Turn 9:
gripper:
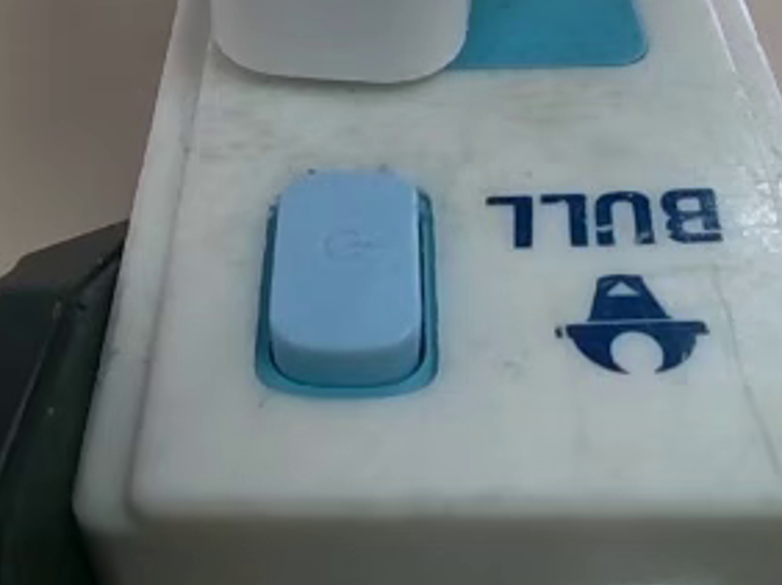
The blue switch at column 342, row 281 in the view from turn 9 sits 82 mm from the camera.
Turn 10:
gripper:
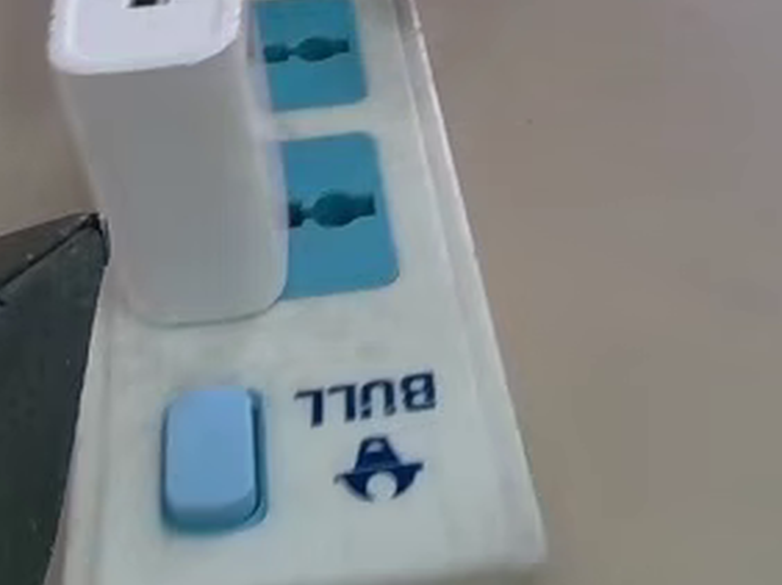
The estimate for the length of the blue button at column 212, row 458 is 19 mm.
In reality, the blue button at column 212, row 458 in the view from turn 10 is 13 mm wide.
